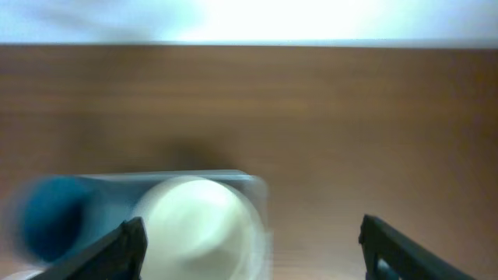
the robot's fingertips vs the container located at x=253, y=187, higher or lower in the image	lower
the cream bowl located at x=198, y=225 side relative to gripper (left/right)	left
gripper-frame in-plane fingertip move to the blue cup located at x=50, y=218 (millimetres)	228 to the left and 132 down
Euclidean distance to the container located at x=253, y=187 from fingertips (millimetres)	360
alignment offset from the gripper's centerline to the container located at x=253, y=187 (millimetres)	9 to the right and 194 down
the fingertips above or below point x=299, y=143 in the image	below
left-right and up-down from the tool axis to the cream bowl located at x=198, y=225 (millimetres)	83 to the left and 237 down
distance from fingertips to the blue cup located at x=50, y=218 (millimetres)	304
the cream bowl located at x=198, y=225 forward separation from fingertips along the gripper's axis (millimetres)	252
